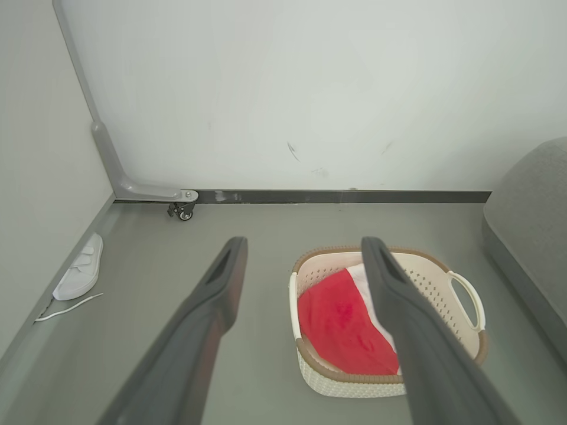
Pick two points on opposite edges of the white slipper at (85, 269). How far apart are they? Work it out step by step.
Actual size ≈ 14.3 cm
Opposite edges: (65, 300), (103, 244)
Apparent size = √((103 - 65)² + (300 - 244)²) = 68 px
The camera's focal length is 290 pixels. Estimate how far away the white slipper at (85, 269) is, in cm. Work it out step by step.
Depth = focal length × actual size / apparent size = 290 × 14.3 / 68 = 61.0 cm
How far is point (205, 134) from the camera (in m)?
0.72
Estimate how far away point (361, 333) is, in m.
0.52
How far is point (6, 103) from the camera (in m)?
0.41
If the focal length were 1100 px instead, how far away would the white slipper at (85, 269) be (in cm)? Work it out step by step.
Depth = focal length × actual size / apparent size = 1100 × 14.3 / 68 = 231.3 cm
